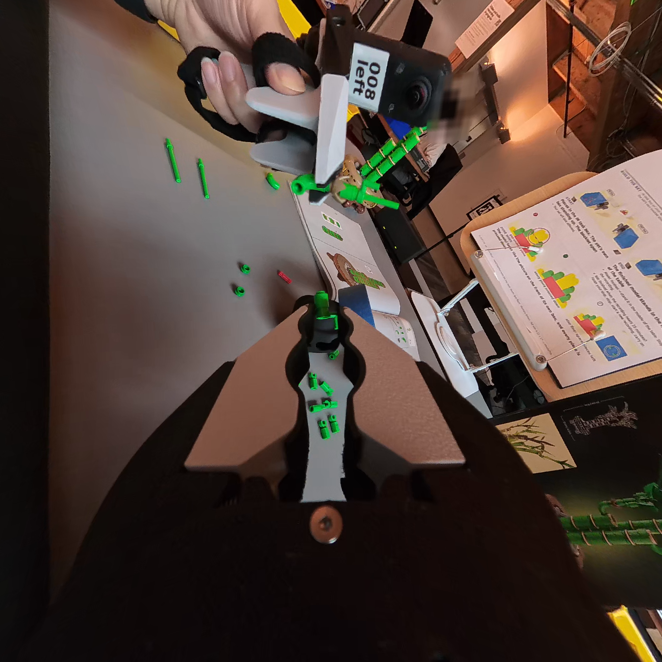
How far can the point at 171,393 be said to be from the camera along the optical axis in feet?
0.507

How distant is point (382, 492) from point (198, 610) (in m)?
0.036

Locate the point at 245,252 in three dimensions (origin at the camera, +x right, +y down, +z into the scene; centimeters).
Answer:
(-7.8, -7.2, 25.4)

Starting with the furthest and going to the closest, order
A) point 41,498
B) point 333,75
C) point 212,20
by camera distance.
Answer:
1. point 212,20
2. point 333,75
3. point 41,498

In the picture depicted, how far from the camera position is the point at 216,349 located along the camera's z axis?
7.40 inches

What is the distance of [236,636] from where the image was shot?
39mm

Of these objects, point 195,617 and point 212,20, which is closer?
point 195,617

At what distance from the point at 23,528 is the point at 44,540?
11mm

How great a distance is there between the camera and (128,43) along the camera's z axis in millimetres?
267

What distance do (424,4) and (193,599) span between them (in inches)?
304.95

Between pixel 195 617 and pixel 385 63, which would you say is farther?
pixel 385 63

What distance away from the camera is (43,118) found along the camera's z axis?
16.0 cm

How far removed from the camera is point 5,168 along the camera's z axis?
0.418 feet

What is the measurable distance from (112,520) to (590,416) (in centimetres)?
44.4

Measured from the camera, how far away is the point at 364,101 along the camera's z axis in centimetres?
24.0

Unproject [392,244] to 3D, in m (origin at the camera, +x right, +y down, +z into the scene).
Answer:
(0.136, -0.189, 0.609)

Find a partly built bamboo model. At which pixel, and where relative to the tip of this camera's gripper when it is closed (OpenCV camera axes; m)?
(390, 154), offset (0.102, -0.285, 0.316)

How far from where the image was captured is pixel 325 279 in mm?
329

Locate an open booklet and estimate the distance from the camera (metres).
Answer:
[343, 258], 0.398 metres
